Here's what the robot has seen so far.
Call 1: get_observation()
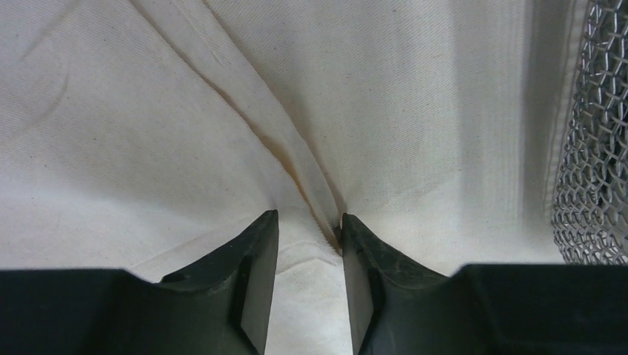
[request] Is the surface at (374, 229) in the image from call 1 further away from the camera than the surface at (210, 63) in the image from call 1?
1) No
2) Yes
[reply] 2)
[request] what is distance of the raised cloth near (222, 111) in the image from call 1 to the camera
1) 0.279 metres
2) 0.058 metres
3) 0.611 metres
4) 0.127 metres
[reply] 4)
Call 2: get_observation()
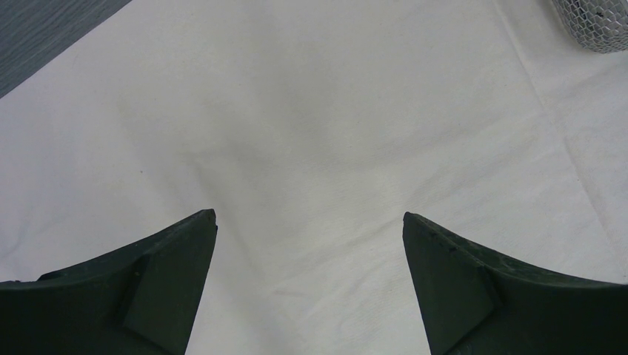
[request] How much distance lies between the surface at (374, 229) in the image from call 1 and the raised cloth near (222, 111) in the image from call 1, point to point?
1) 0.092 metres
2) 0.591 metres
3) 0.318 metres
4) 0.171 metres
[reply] 1)
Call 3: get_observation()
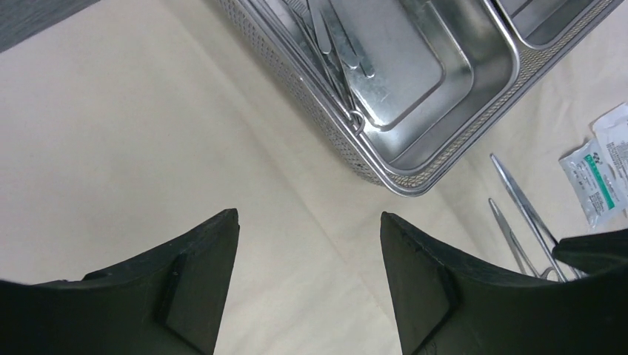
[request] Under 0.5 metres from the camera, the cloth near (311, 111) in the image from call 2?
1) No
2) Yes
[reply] 2)
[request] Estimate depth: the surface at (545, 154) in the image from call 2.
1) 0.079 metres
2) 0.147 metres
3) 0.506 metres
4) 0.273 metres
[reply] 4)
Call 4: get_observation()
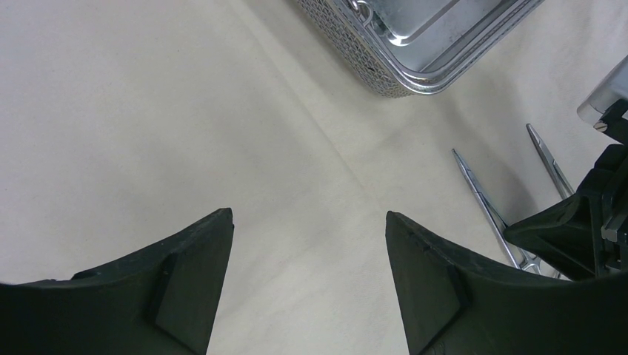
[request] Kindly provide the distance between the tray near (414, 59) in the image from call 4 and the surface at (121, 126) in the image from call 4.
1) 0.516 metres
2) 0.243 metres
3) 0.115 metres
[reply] 2)
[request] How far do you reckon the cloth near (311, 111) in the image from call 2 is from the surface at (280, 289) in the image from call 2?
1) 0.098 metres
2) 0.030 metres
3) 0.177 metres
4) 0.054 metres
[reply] 3)
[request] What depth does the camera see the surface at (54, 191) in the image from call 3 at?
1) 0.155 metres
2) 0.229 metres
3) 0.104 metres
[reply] 2)
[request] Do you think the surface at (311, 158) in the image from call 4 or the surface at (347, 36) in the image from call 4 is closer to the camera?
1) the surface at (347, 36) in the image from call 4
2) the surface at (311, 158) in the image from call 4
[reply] 1)
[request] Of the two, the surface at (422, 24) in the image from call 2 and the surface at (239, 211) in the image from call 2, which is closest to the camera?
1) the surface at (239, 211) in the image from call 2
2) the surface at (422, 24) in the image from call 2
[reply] 2)
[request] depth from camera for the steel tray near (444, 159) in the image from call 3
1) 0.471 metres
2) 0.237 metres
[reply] 2)
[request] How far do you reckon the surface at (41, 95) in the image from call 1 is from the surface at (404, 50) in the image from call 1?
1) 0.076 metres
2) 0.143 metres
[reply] 2)
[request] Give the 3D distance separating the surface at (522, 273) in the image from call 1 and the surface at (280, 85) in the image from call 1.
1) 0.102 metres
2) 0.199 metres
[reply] 1)
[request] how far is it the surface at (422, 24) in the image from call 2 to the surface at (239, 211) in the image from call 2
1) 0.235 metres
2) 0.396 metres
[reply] 1)
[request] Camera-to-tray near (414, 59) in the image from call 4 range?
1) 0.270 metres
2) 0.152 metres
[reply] 1)
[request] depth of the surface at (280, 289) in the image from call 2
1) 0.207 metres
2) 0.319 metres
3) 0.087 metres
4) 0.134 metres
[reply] 2)
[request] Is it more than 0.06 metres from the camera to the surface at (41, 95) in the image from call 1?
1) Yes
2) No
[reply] 1)
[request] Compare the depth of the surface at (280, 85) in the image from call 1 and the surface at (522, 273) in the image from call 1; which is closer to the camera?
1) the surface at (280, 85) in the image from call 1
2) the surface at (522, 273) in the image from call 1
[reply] 2)
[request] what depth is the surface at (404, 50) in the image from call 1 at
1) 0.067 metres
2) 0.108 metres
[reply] 2)
